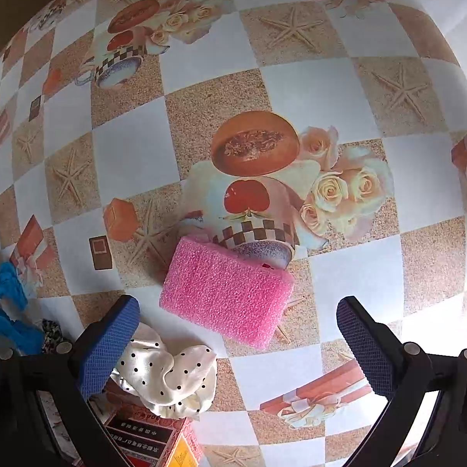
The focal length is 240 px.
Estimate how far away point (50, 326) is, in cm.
17.4
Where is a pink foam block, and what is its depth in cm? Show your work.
Position in the image: (237, 298)
Opposite edges: (169, 270), (282, 314)
Span in pixels = √((282 - 169)² + (314 - 270)²) = 121 px
Real span ≈ 6.8 cm
Distance = focal length · real span / span in pixels = 240 · 6.8 / 121 = 13.5 cm
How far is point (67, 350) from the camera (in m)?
0.061
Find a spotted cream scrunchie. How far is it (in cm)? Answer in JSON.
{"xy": [175, 387], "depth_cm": 11.9}
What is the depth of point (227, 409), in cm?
16.3
